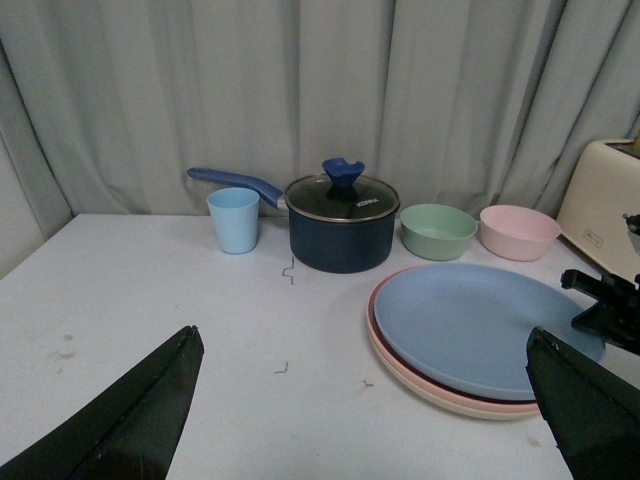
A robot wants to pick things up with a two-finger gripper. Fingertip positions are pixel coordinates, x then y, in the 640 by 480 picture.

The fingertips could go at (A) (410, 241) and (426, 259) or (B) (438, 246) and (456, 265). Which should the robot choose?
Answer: B

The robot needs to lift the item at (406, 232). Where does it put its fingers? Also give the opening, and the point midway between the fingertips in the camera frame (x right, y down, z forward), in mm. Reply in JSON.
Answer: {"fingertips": [[452, 237], [481, 238]], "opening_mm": 45, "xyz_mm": [235, -13, 637]}

